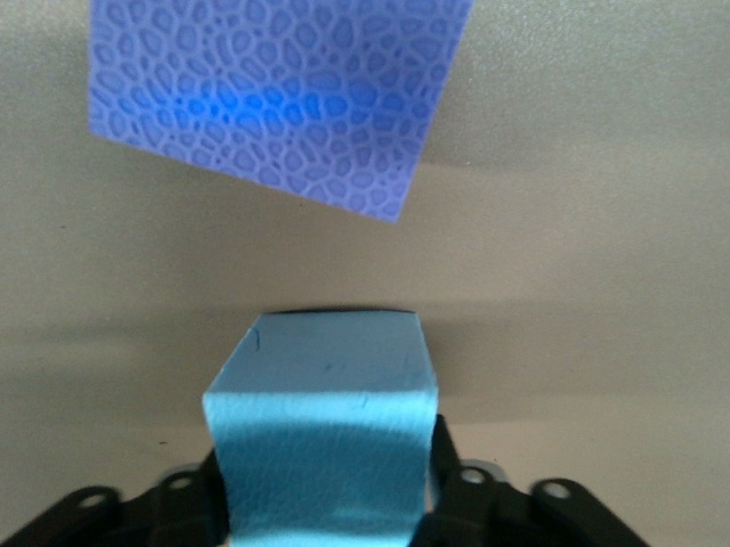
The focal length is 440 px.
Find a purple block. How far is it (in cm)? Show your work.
Location: (275, 98)
Edges: (88, 111), (435, 111)
Apparent size = 435 - 88 = 347 px
True size: about 6.1 cm
Depth = focal length * true size / apparent size = 440 * 6.1 / 347 = 7.7 cm
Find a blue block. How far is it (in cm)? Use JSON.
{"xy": [324, 439], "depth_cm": 11.9}
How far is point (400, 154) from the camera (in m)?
0.08
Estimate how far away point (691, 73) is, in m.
0.14
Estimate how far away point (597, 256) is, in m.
0.17
